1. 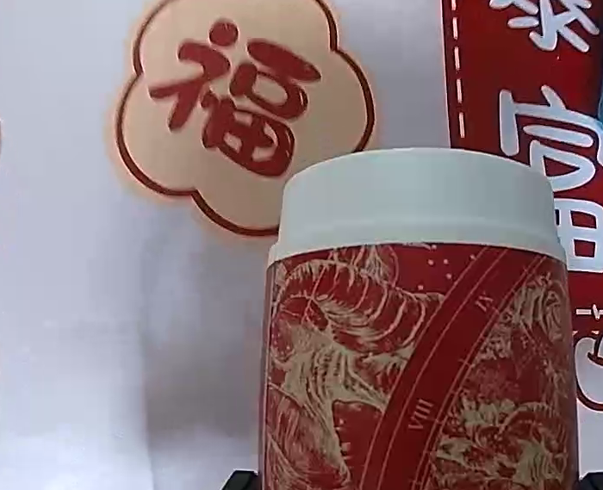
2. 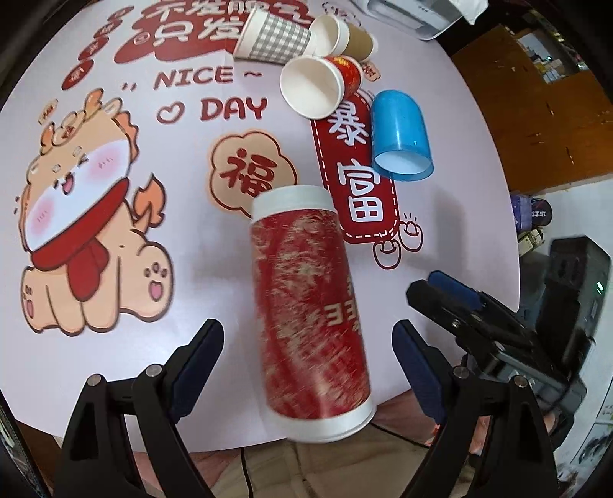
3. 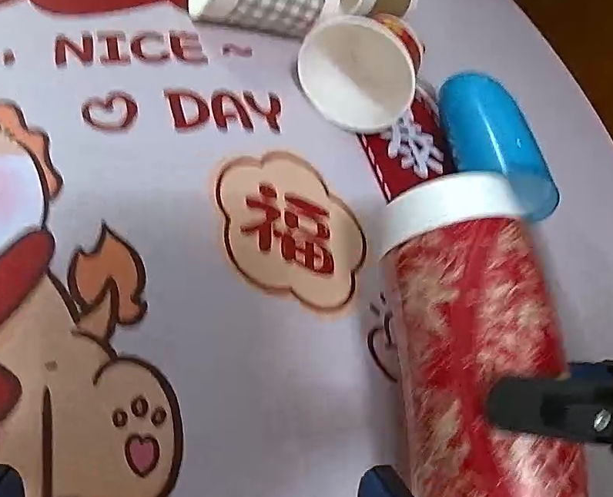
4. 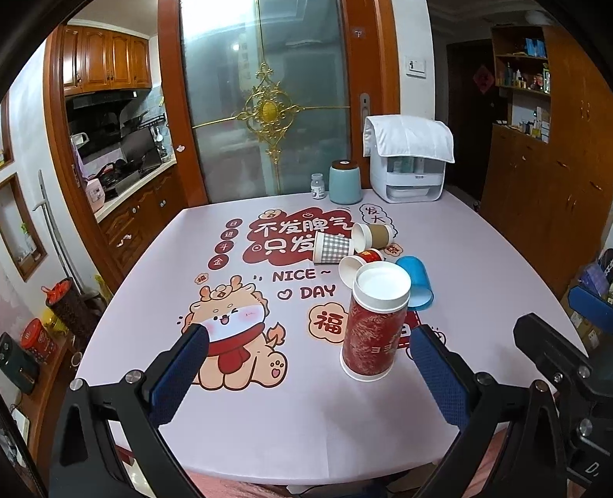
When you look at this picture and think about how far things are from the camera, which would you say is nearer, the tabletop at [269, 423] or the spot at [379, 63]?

The tabletop at [269, 423]

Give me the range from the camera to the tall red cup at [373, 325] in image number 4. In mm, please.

247 mm

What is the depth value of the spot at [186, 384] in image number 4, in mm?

79 mm

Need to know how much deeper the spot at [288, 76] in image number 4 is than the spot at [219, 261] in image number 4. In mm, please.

119 mm

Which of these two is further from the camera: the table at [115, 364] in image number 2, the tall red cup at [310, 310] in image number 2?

The table

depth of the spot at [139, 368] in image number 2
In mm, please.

157 mm

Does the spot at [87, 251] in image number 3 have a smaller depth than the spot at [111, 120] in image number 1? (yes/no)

No

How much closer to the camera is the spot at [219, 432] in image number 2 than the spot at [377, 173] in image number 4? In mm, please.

609 mm

